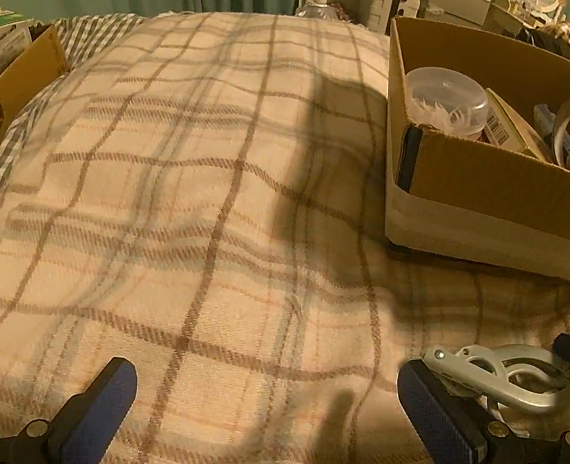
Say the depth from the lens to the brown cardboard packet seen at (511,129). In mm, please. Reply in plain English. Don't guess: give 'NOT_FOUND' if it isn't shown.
That's 171 mm.

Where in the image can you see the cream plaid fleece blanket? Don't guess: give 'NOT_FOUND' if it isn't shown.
(196,238)

